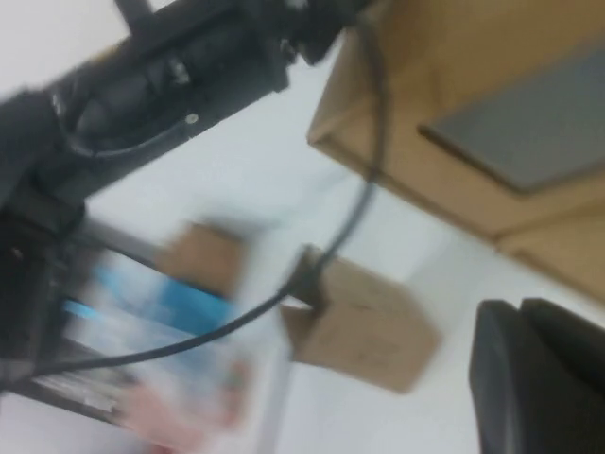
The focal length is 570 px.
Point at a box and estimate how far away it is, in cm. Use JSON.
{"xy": [357, 326], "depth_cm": 58.5}
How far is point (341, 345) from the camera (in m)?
0.586
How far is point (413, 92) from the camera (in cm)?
25.0
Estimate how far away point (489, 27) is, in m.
0.205
